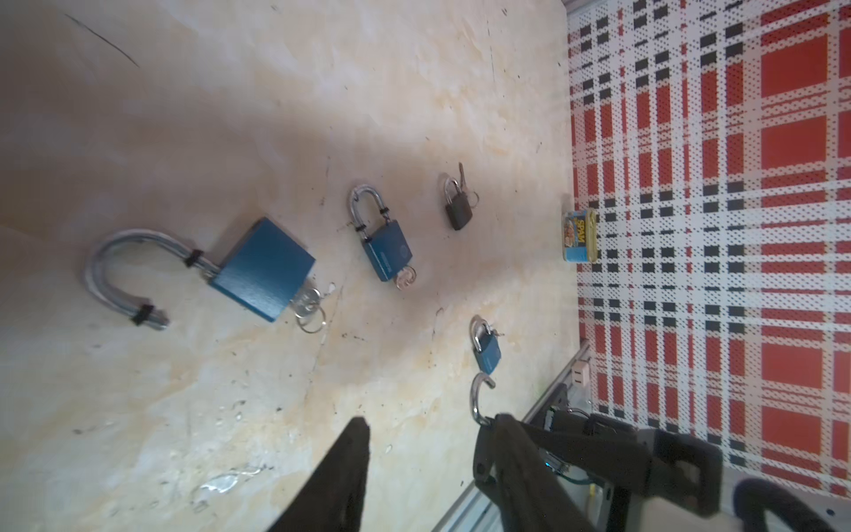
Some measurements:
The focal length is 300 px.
Operator: From the camera, which is not to the left of the other, the dark padlock at (459, 211) or the large blue padlock at (261, 275)?
Robot: the dark padlock
Operator: Judging sizes from this photo as if everything were the same distance away, would you overestimate or underestimate the size of the dark padlock at (459, 211) relative to the large blue padlock at (261, 275)?
Robot: underestimate
Operator: If you flipped this picture across its horizontal axis, on which side of the dark padlock at (459, 211) would the large blue padlock at (261, 275) be: left or right?
Robot: left
Operator: Suppose a lens blur is added that grows stronger with distance from the camera. Which of the dark padlock at (459, 211) or the large blue padlock at (261, 275) would be less blurred?
Robot: the large blue padlock
